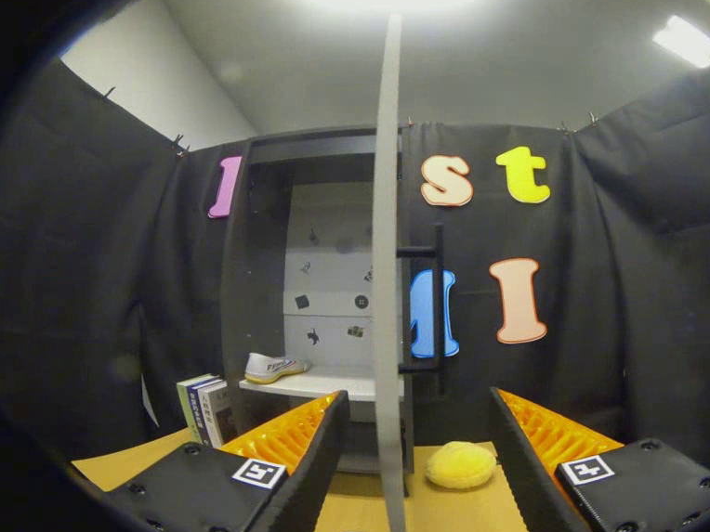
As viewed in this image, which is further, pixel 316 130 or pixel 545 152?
pixel 545 152

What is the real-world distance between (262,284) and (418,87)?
1.91 metres

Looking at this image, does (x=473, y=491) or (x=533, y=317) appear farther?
(x=533, y=317)

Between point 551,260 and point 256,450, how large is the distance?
924 mm

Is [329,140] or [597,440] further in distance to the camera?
[329,140]

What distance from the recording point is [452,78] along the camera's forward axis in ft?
5.38

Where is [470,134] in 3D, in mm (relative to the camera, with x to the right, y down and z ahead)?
(379, -540, 921)

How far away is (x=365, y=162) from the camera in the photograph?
27.68 inches

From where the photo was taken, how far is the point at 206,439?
569 millimetres

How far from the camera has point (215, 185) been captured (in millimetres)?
1099

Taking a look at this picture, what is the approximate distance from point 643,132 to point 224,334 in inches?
53.98

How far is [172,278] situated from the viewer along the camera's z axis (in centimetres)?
102.1

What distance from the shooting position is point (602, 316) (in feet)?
2.23

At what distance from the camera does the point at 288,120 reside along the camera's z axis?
2.34 metres

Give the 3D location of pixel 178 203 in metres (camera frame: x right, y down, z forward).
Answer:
(-0.763, -0.296, 1.115)

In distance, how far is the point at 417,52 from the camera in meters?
1.51

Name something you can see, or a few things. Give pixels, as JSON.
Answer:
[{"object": "wooden worktop", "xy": [460, 530]}]

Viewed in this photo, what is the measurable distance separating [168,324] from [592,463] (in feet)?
4.04
